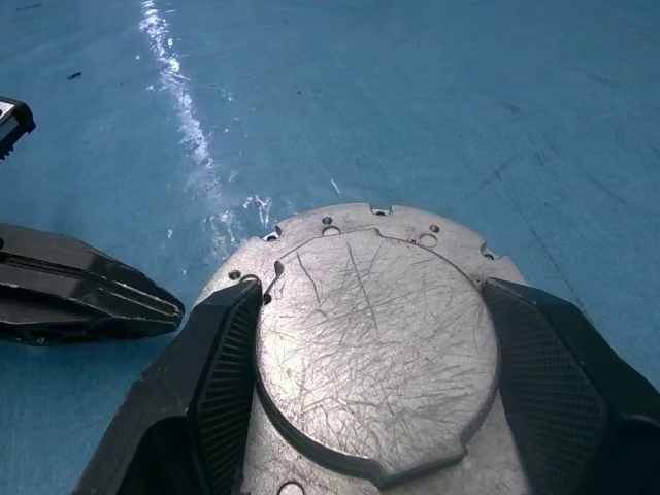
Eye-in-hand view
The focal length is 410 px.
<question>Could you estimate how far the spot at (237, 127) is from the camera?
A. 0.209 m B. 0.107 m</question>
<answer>A.</answer>
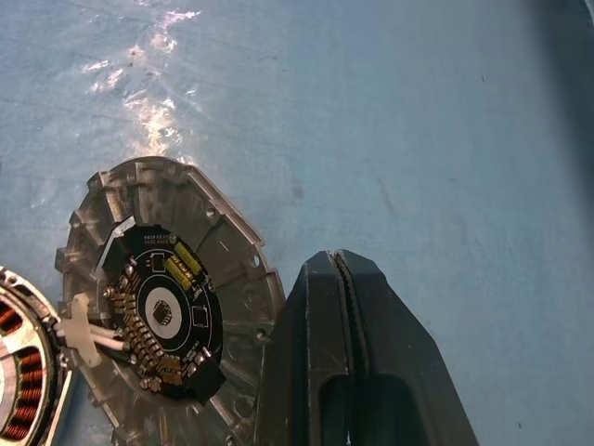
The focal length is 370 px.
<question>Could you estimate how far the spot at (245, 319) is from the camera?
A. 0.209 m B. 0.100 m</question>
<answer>B.</answer>
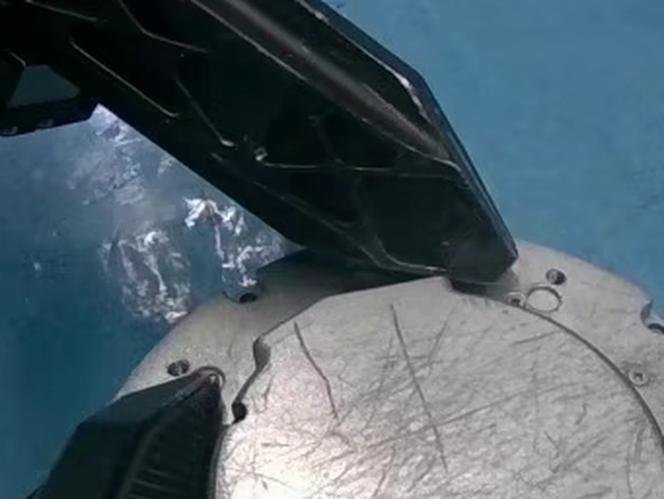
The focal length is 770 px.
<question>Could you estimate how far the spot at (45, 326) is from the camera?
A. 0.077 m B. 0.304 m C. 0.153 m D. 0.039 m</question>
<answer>C.</answer>
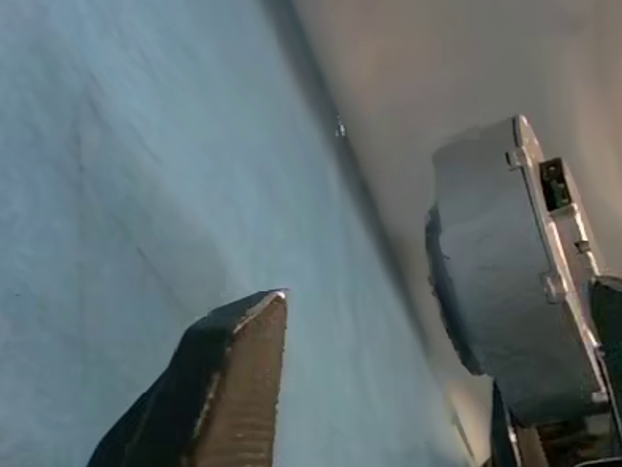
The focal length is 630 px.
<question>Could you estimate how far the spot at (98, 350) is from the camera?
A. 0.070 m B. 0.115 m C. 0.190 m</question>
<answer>C.</answer>
